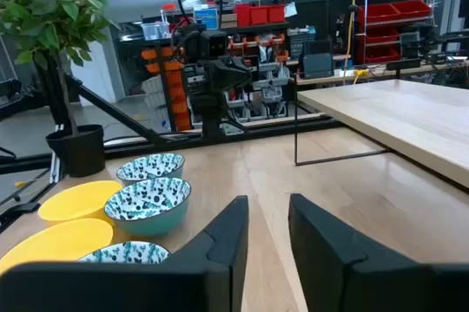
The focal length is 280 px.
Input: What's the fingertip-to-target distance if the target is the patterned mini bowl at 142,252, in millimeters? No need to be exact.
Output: Close to 255 millimeters.
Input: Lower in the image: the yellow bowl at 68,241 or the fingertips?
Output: The yellow bowl at 68,241 is lower in the image.
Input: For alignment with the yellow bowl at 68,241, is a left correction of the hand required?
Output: yep
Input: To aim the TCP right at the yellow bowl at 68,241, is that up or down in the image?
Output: Needs to go down.
